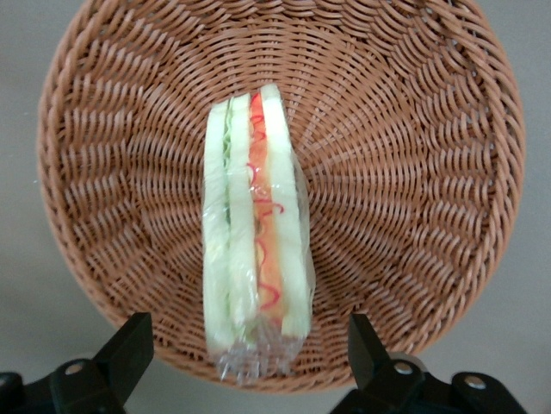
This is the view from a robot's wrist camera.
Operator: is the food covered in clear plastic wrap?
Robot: Yes, it's in clear plastic wrap.
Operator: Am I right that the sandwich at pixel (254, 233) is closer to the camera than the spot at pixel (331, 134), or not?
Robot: yes
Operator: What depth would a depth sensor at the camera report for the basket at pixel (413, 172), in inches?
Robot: 9.1
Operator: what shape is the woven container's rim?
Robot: Round, roughly circular.
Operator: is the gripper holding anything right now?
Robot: No, the gripper jaws are open and empty.
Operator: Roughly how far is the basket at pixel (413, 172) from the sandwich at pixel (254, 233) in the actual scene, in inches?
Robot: 5.2
